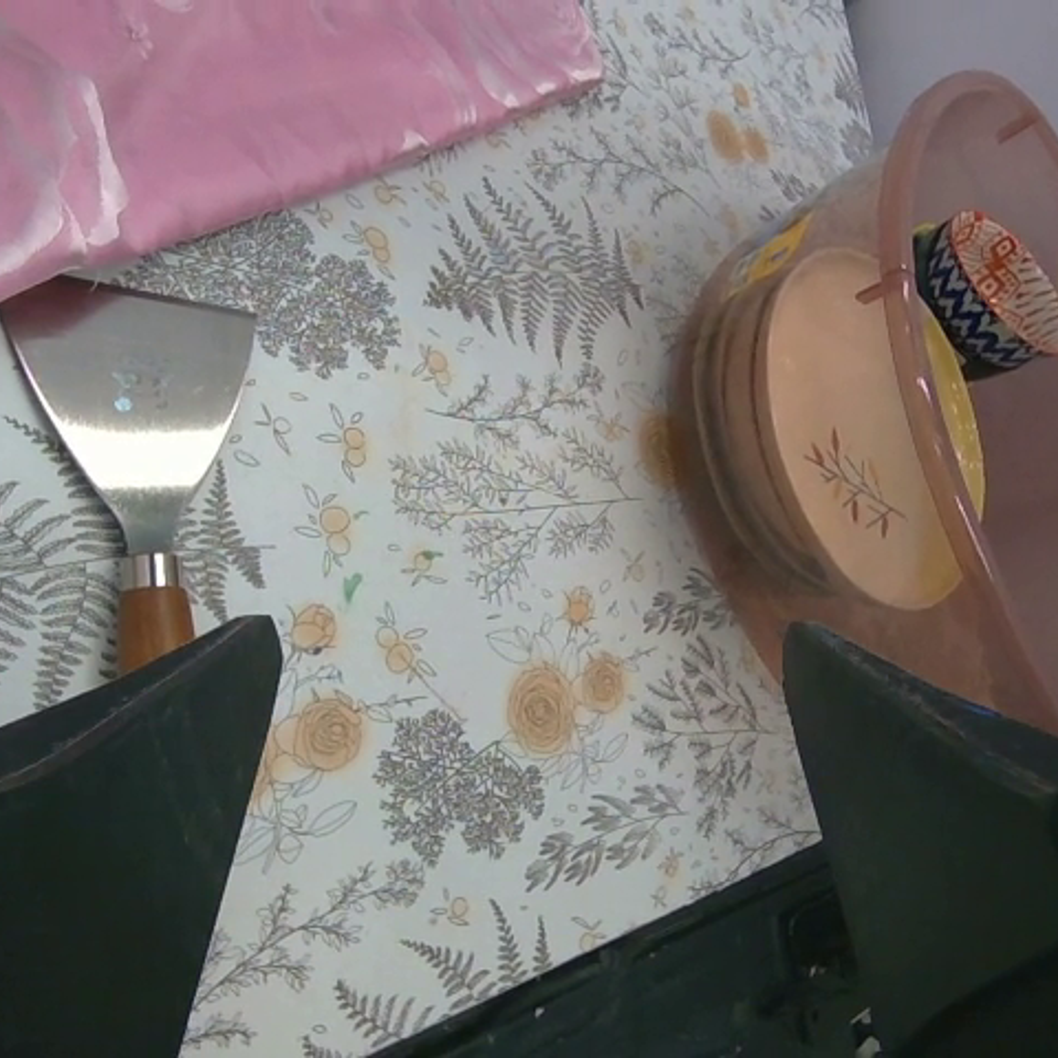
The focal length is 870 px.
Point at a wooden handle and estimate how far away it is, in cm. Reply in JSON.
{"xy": [153, 616], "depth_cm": 27.1}
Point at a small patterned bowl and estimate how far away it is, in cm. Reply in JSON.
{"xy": [990, 296], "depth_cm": 54.1}
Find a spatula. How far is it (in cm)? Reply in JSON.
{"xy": [135, 373], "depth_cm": 29.8}
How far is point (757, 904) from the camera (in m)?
0.461
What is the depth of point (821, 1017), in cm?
47.3
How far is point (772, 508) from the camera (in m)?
0.437
